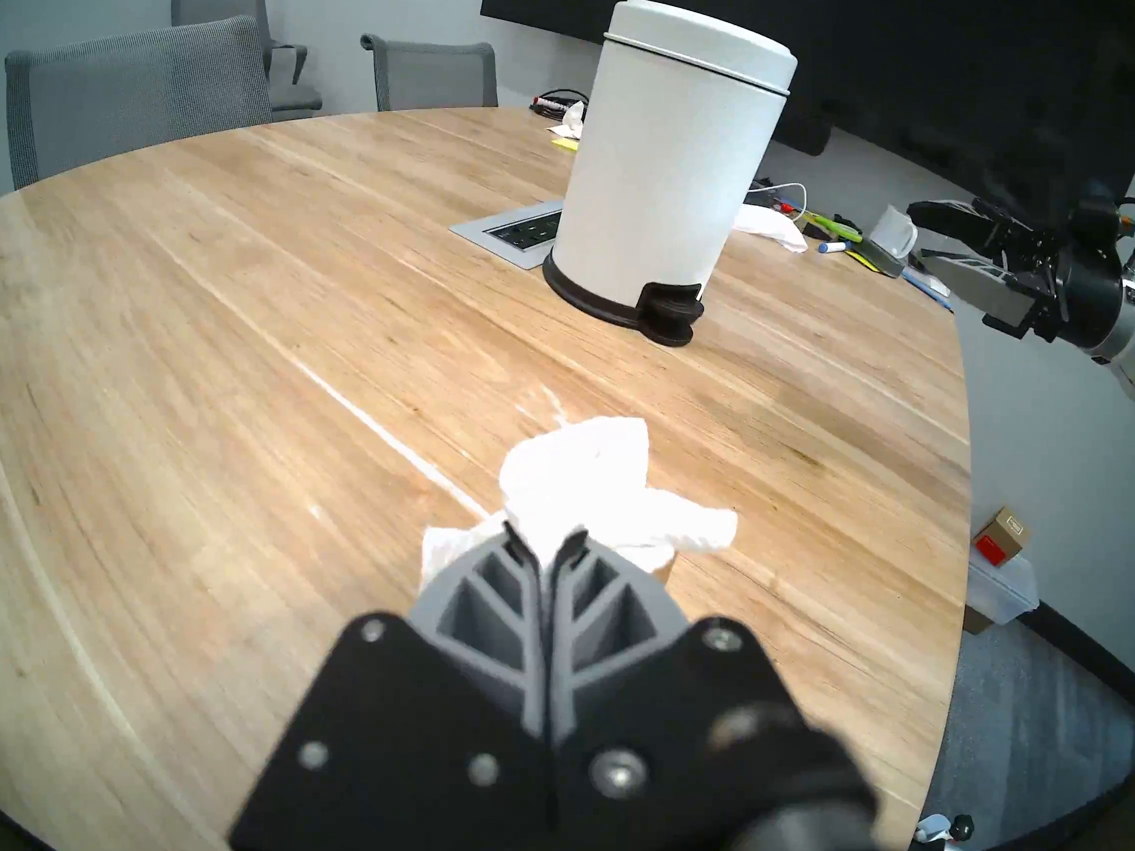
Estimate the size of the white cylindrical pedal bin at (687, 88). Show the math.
Real span ≈ 26.4 cm
Edges: (599, 317), (714, 19)
Span in pixels = √((714 − 599)² + (317 − 19)²) = 319 px
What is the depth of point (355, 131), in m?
0.80
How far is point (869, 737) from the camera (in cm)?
22.3
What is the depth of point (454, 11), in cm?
145.9
